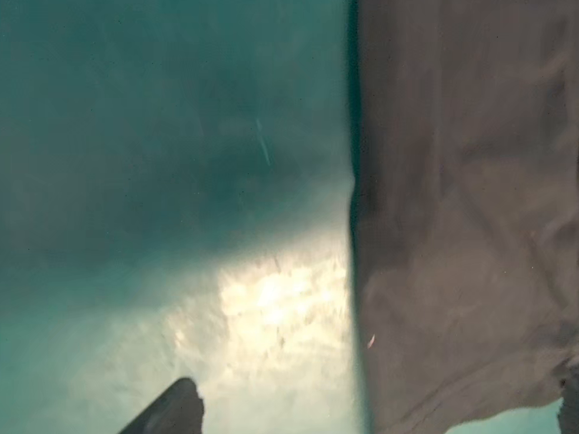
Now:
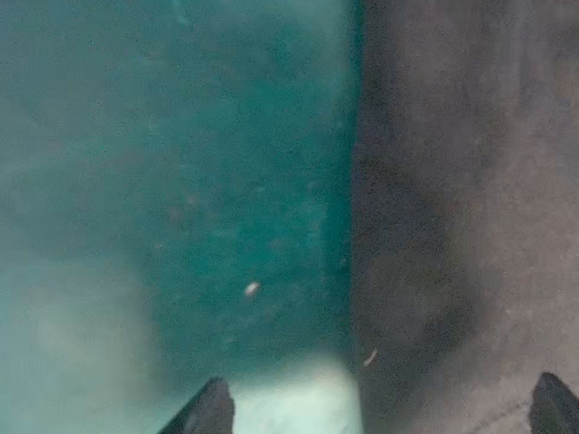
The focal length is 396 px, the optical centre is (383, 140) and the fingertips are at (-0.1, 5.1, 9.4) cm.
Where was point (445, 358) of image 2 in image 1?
[414, 344]
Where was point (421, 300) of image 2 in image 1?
[398, 306]
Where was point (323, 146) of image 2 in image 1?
[339, 221]
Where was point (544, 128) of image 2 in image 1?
[456, 203]
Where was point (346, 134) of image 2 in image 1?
[351, 214]
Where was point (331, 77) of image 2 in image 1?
[343, 183]
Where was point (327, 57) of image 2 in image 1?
[340, 173]
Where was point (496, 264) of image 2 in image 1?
[439, 283]
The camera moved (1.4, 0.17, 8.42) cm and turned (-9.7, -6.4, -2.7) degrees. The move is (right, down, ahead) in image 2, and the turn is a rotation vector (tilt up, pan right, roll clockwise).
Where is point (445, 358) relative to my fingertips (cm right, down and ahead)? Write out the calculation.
Same point in image 1: (414, 344)
Lens distortion: small
Without the rotation = (414, 344) rotated by (9.7, 6.4, 2.7) degrees = (448, 269)
Disparity in y = 269 − 358 = -89 px
Pixels from centre = 269 − 140 = 129 px
Depth = (focal length × move down − pixels from centre × move ahead) ÷ disparity = (396 × 0.17 − 129 × 8.42) ÷ (-89) = (67.32 − 1086.18) ÷ (-89) = -1018.86 ÷ (-89) = 11.4 cm
Right of the camera ≈ 1.8 cm
Down from the camera ≈ 5.8 cm
Offset = (right, down, depth) − fingertips = (1.8, 5.8, 11.4) − (-0.1, 5.1, 9.4) = (1.9, 0.7, 2.0) cm
Between the fingers? maybe
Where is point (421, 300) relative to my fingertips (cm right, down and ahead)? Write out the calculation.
Same point in image 1: (398, 306)
Lens distortion: small, but non-square pixels can throw off triangulation
Estimated depth ≈ 10.9 cm
Right of the camera ≈ 1.1 cm
Down from the camera ≈ 4.1 cm
Offset = (right, down, depth) − fingertips = (1.1, 4.1, 10.9) − (-0.1, 5.1, 9.4) = (1.2, -1.0, 1.5) cm
Between the fingers? no
